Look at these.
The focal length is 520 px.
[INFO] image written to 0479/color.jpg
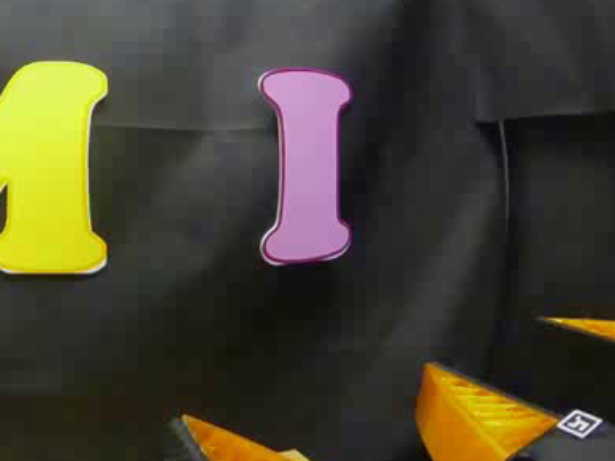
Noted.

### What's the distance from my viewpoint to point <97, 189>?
About 47.7 centimeters.

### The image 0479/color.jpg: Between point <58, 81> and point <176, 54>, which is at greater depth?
Point <176, 54>.

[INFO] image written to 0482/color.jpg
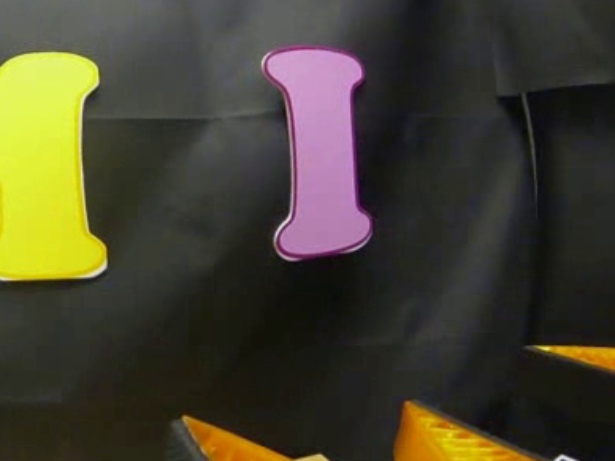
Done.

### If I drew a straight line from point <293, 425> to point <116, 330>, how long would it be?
It's about 28.0 centimeters.

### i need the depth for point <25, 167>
Maybe 40.7 centimeters.

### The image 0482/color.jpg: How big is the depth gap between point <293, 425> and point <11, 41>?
Estimated 20.0 centimeters.

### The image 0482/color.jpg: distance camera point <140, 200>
It's about 47.1 centimeters away.

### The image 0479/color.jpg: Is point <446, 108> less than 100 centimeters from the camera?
Yes

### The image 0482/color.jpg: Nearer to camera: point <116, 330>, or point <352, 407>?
Point <116, 330> is the nearer one.

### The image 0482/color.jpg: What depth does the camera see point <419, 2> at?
Around 68.5 centimeters.

